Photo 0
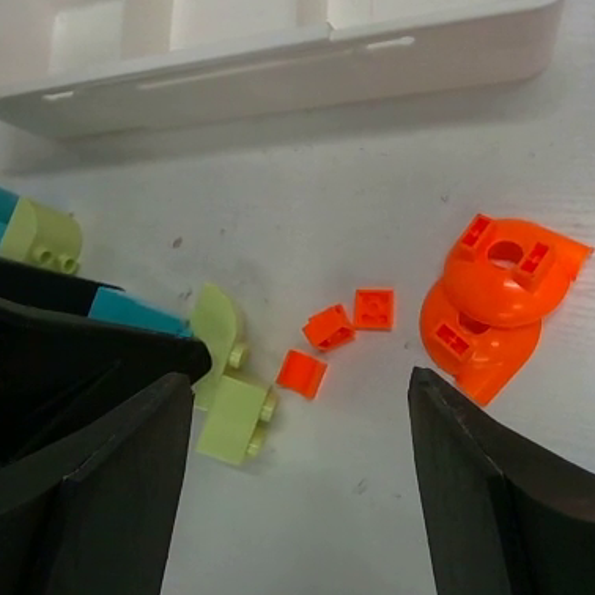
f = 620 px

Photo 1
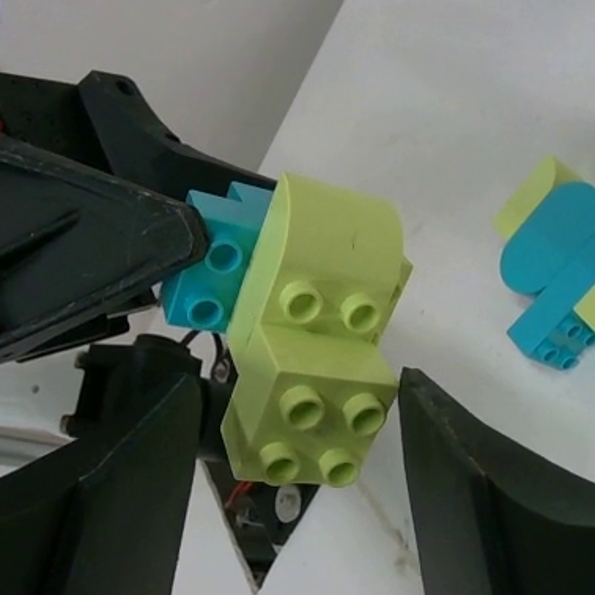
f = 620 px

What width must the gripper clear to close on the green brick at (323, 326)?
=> 1.5 in
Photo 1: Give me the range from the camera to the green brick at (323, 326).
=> 5.9 in
